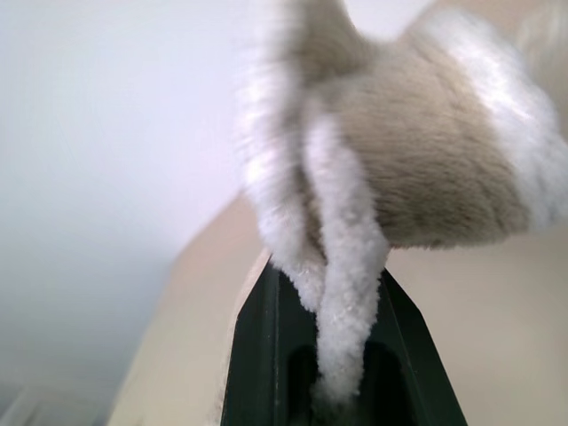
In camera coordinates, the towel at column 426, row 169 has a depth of 65 mm.
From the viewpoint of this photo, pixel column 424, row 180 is 65 mm away.
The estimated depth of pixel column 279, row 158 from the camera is 63 mm.
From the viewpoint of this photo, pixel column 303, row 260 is 64 mm away.
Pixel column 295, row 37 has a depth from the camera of 70 mm.
